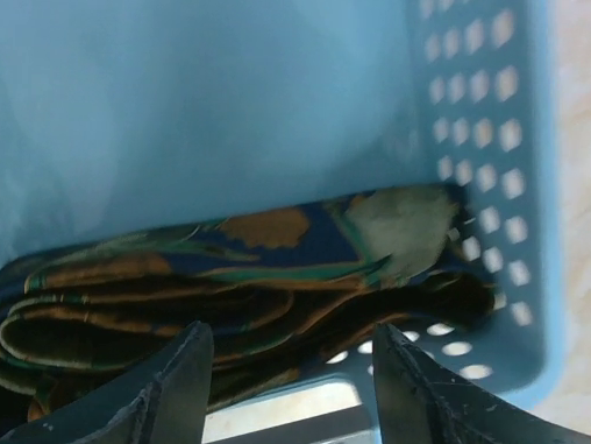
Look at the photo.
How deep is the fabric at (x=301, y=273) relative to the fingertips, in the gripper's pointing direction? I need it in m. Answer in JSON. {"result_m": 0.036}
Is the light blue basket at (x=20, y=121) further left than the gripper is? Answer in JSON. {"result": true}
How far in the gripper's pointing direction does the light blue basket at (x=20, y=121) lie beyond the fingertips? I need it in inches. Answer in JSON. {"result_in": 3.6}
